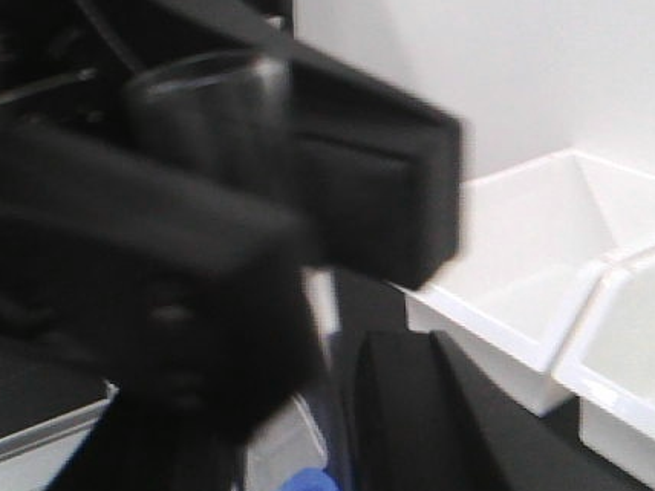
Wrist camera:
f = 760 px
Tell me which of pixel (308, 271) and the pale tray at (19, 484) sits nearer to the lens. pixel (308, 271)
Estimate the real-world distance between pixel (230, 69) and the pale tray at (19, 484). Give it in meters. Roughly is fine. approx. 0.46 meters
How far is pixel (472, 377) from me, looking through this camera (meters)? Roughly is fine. approx. 0.10 meters
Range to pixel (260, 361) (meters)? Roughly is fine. approx. 0.08 meters
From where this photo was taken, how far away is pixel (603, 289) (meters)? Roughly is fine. approx. 0.50 meters
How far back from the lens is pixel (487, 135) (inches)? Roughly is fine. approx. 31 inches
